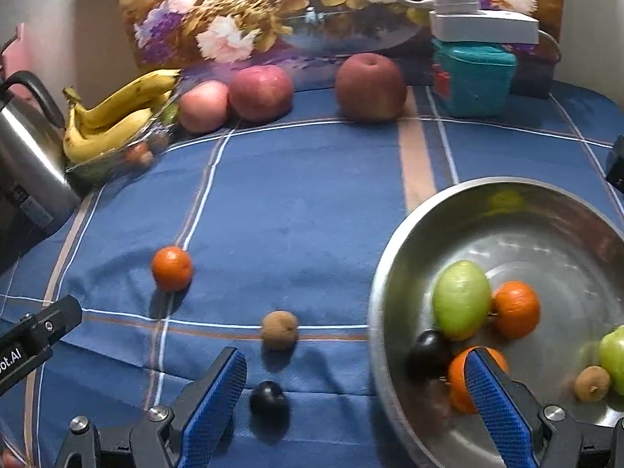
Reading the picture upward from its lower edge, which comes last, the dark plum or the brown kiwi-like fruit @ x=279, y=329?
the brown kiwi-like fruit
Reading the image from its top edge downward, does the dark plum come after the brown kiwi-like fruit @ x=279, y=329?
yes
